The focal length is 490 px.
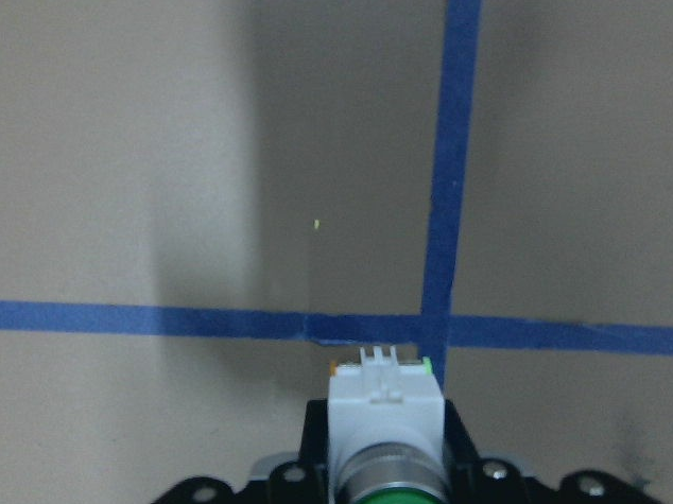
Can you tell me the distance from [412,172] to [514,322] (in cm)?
6.0

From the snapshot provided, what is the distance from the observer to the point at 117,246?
0.155m

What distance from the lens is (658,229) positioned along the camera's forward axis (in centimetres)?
15.5

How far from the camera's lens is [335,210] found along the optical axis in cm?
15.3

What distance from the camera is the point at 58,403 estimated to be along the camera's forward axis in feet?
0.543

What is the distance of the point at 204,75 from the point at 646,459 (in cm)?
19.8

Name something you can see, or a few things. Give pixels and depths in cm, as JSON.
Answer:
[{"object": "button", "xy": [382, 417], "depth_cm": 13.0}]

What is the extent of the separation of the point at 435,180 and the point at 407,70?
0.111 ft

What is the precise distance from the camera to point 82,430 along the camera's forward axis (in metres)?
0.168

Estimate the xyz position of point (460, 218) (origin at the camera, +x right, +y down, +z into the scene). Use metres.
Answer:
(0.039, -0.011, 0.153)

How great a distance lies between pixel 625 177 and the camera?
151mm

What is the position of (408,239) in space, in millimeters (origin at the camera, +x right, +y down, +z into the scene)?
(23, -4, 155)

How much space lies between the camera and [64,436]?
168 mm

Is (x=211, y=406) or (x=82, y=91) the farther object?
(x=211, y=406)

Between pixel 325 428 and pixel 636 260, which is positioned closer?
pixel 325 428

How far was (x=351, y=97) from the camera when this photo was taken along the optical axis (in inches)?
5.73

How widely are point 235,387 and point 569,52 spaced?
148mm
